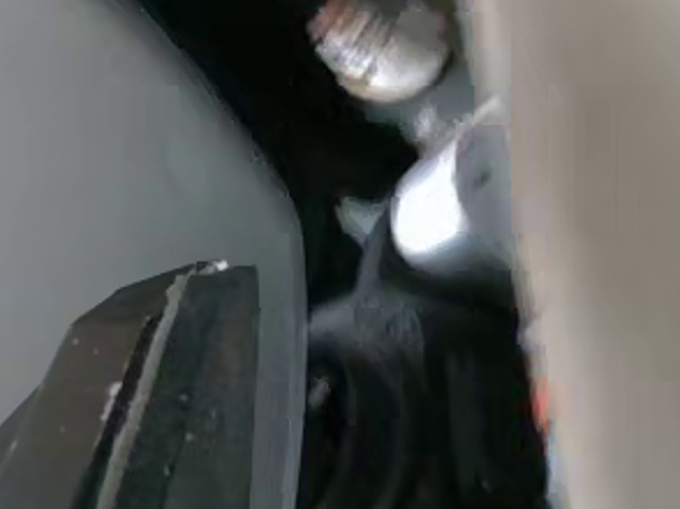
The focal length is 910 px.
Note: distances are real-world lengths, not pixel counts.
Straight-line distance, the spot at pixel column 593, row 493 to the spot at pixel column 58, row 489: 14.3 cm.
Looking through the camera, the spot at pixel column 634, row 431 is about 18.2 cm away.
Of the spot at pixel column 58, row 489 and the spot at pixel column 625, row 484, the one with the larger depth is the spot at pixel column 625, row 484.
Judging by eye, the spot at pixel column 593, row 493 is 18.3 cm from the camera.
